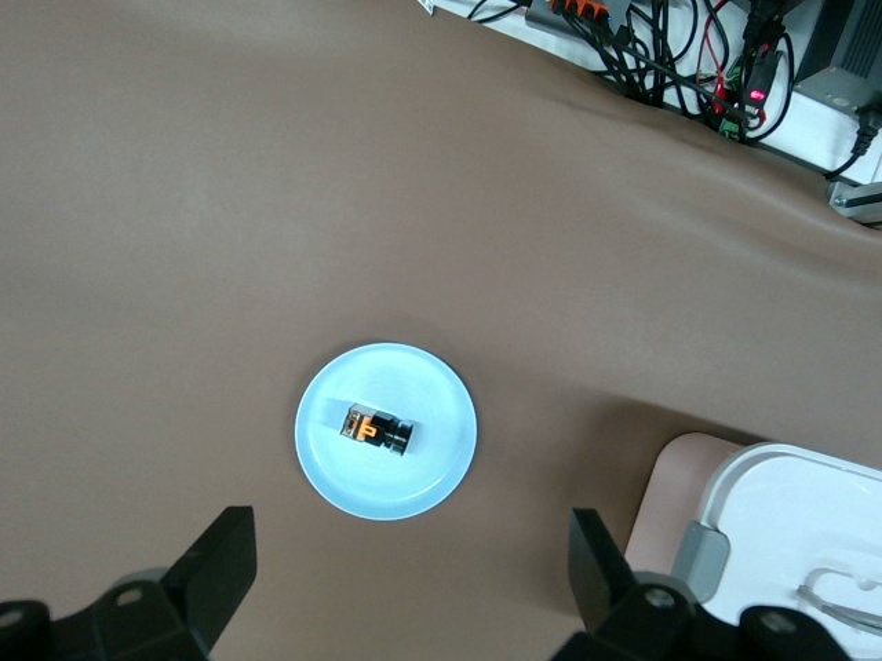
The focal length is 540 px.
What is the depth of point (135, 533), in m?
0.550
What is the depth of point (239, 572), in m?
0.141
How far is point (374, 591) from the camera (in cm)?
58.1
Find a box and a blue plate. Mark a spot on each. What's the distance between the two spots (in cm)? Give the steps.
Box: pixel (784, 511), depth ≈ 45.1 cm
Blue plate: pixel (426, 474), depth ≈ 57.0 cm
Difference in the image plane ≈ 30.9 cm
Depth difference = 57.0 - 45.1 = 11.9 cm
Distance = √(difference in the image plane² + depth difference²) = √(30.9² + 11.9²) = 33.1 cm
